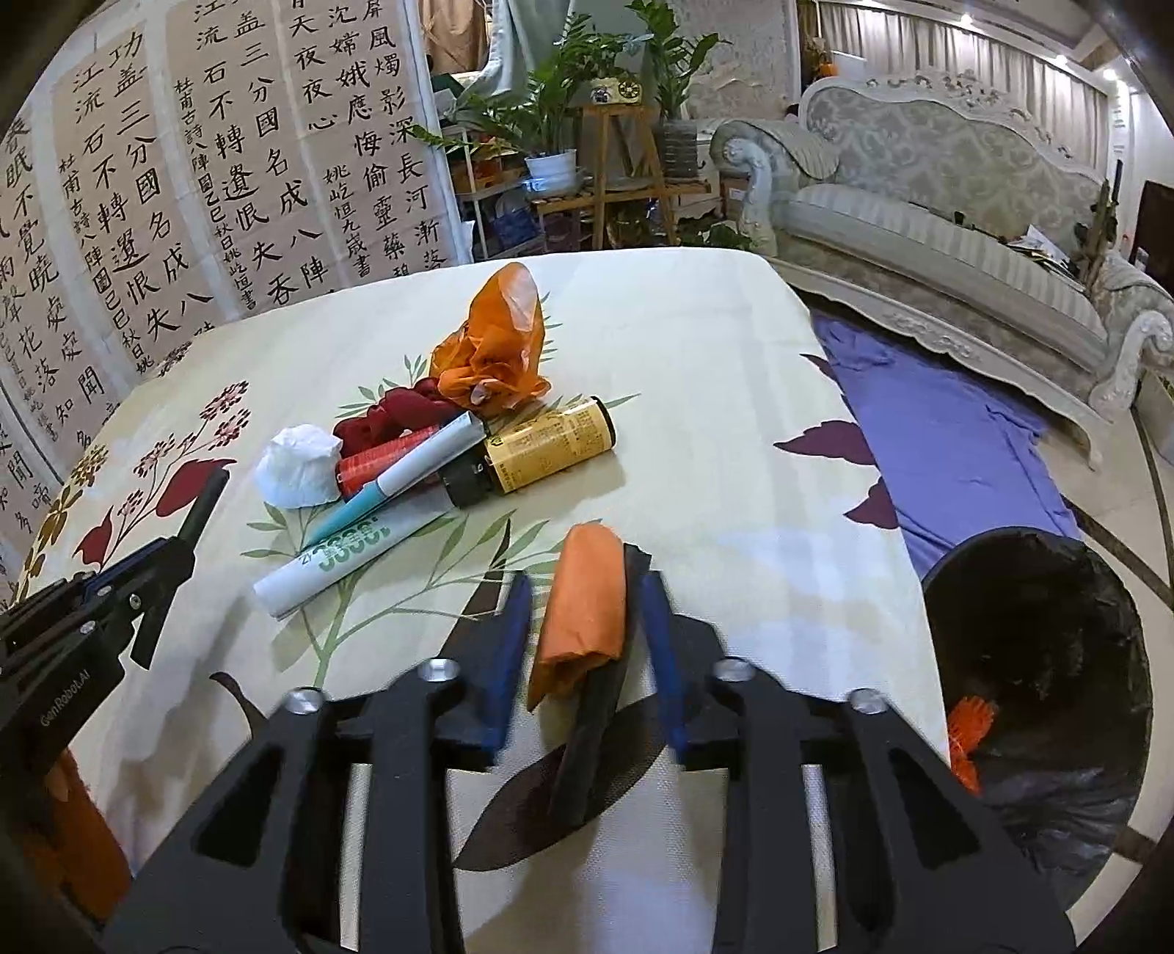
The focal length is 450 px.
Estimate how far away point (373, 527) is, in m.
0.17
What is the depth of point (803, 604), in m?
0.13
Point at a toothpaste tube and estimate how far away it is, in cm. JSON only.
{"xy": [353, 558], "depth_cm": 15.8}
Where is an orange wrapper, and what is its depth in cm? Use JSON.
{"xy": [585, 622], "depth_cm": 10.8}
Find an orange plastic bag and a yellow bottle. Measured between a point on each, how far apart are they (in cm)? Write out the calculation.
Orange plastic bag: pixel (499, 343), depth ≈ 18.0 cm
Yellow bottle: pixel (545, 443), depth ≈ 17.6 cm
Difference across the image ≈ 4.7 cm
Depth difference = 18.0 - 17.6 = 0.4 cm
Total distance = sqrt(difference across the image^2 + depth difference^2) = sqrt(4.7^2 + 0.4^2) = 4.7 cm
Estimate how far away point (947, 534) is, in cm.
78.7
